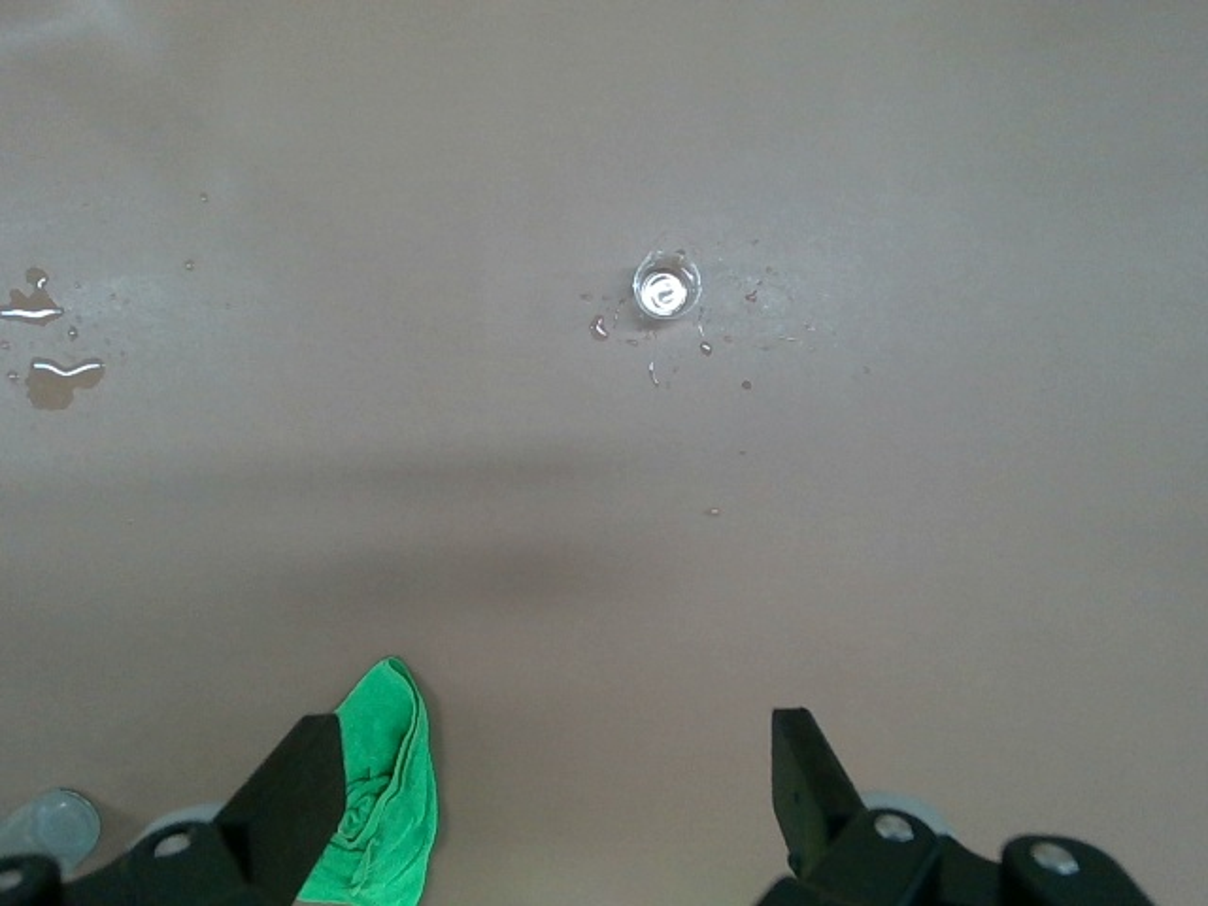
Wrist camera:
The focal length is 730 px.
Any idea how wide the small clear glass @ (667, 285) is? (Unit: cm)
About 5.6 cm

